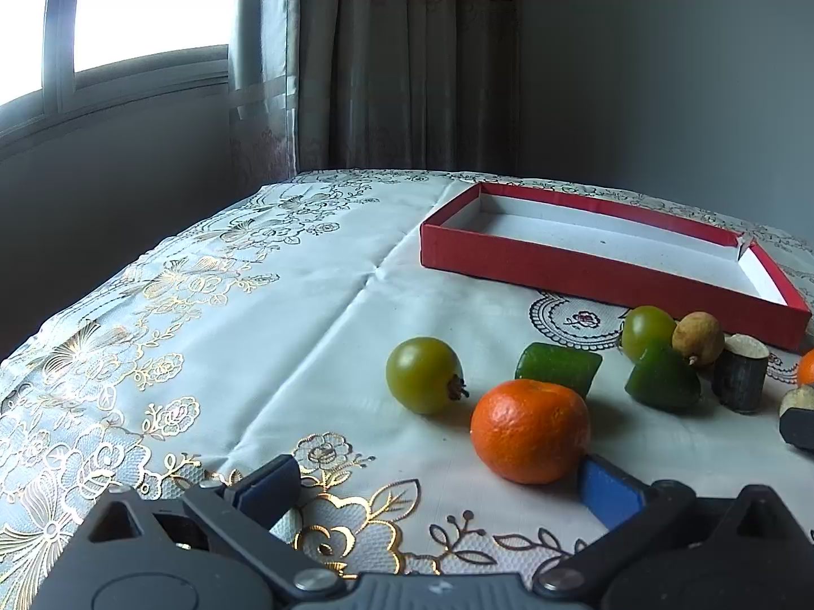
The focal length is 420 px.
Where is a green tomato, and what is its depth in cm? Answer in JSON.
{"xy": [424, 376], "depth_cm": 17.4}
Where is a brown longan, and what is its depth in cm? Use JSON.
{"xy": [697, 339], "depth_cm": 18.4}
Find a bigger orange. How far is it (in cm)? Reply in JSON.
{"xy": [531, 432], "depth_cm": 13.6}
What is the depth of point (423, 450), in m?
0.17
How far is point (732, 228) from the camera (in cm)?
52.2
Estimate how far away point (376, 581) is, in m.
0.06
